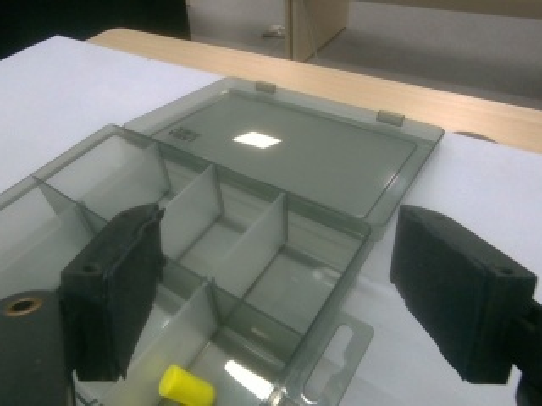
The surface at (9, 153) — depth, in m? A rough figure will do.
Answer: Somewhere near 0.31 meters.
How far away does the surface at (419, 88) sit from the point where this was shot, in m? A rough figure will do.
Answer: 0.38 meters or so.
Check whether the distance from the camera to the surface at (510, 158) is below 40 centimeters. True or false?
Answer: True.
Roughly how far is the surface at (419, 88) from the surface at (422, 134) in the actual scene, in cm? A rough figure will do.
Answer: About 12 centimeters, straight-line.
